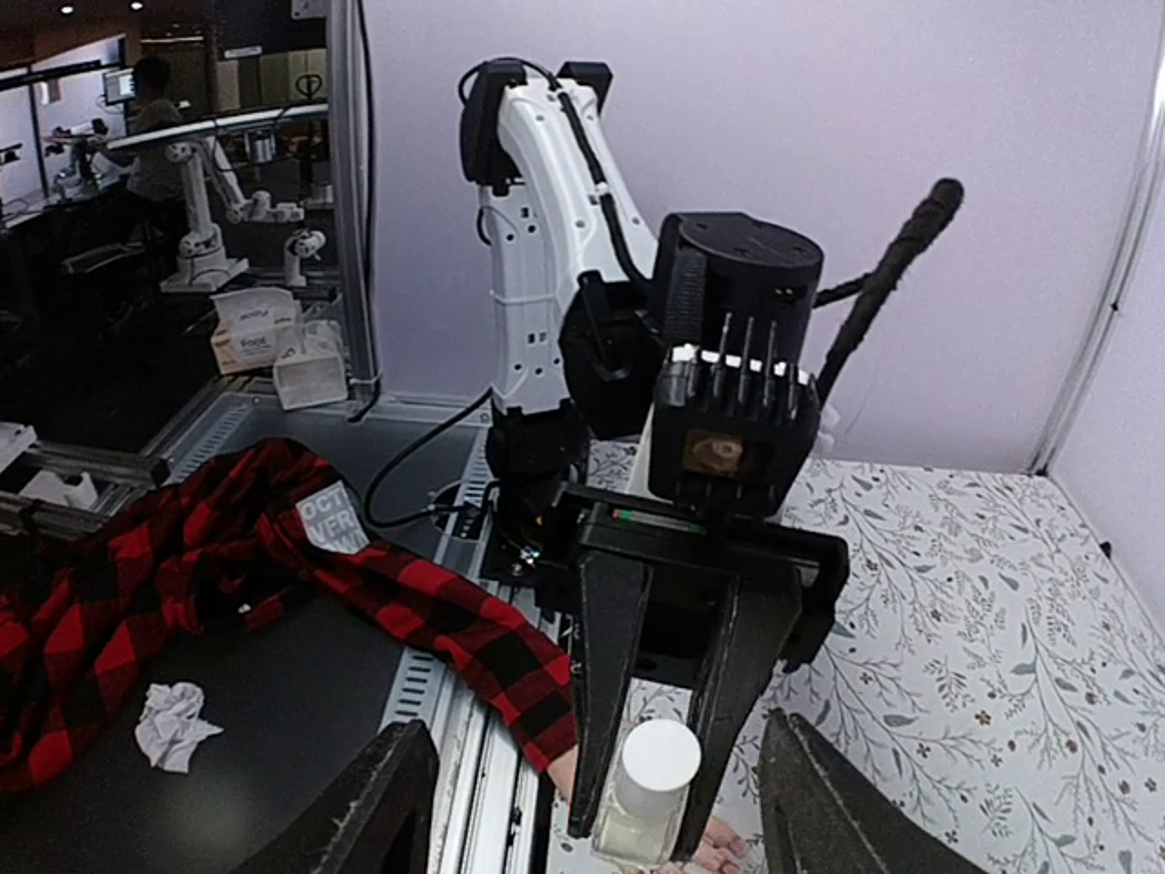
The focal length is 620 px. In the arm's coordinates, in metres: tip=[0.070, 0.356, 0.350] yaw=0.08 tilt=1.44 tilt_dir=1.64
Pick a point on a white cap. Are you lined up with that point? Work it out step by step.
White cap: pixel (661, 756)
Where the gripper would land if it went straight down: below the image
Gap right in the image ≈ 0.015 m
Gap up in the image ≈ 0.008 m
Image right, in the arm's axes = (cos(yaw), sin(yaw)) = (cos(0.08), sin(0.08)) = (0.997, 0.080)
Image up, in the arm's axes = (-sin(yaw), cos(yaw)) = (-0.080, 0.997)
Move = gap right · image right + gap up · image up = 0.015 · (0.997, 0.080) + 0.008 · (-0.080, 0.997) = (0.014, 0.009) m
New position = tip + move = (0.070, 0.356) + (0.014, 0.009) = (0.084, 0.365) m
Distance to move = √(0.014² + 0.009²) = 0.017 m
Lined up (within 0.02 m)? 0.017 < 0.02, so yes
